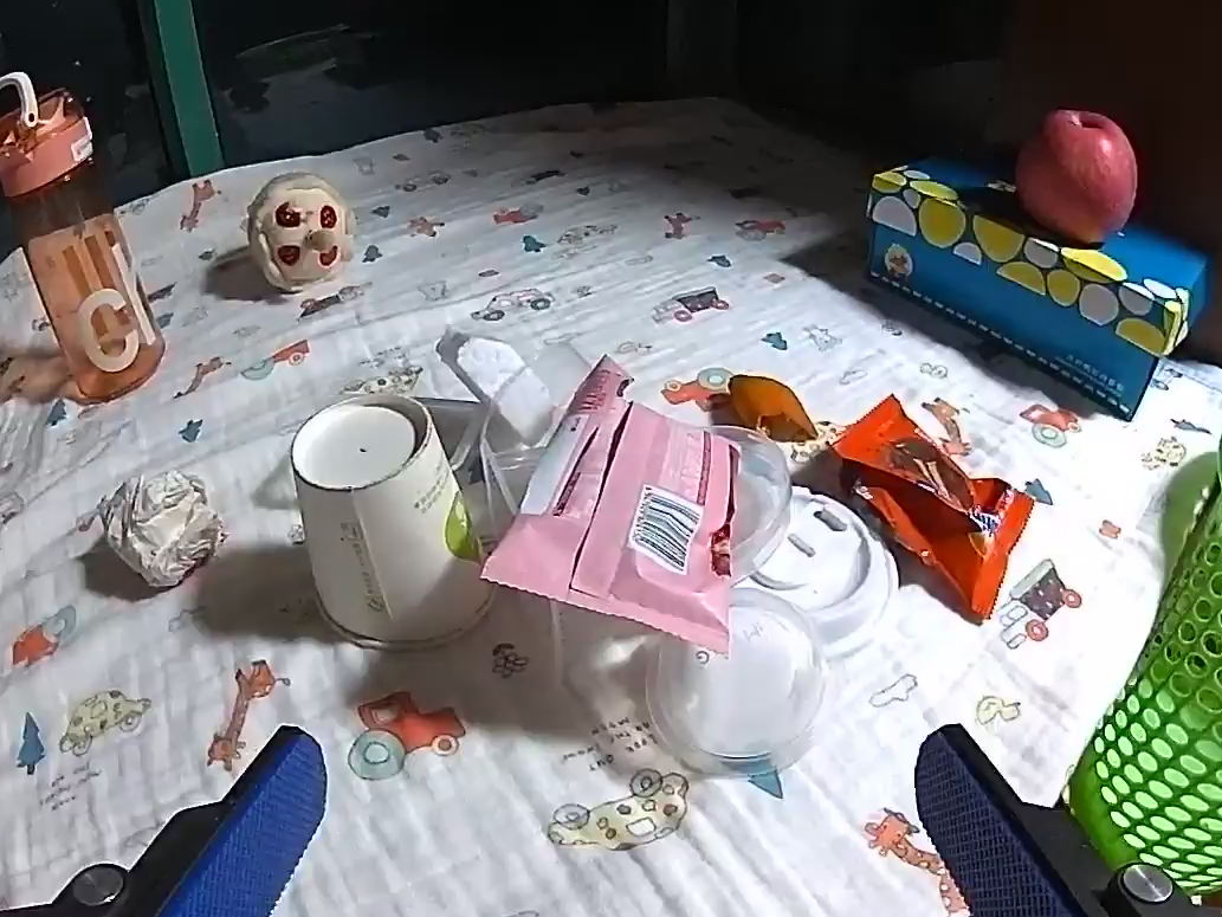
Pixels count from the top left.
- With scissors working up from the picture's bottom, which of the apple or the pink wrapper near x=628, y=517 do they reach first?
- the pink wrapper
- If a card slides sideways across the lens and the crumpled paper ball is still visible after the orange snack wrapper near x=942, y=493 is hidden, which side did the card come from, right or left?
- right
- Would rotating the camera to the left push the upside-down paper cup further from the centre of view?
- no
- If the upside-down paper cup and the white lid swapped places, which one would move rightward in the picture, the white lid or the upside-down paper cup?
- the upside-down paper cup
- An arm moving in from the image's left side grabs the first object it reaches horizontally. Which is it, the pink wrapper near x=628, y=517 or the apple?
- the pink wrapper
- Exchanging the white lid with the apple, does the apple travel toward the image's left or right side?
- left
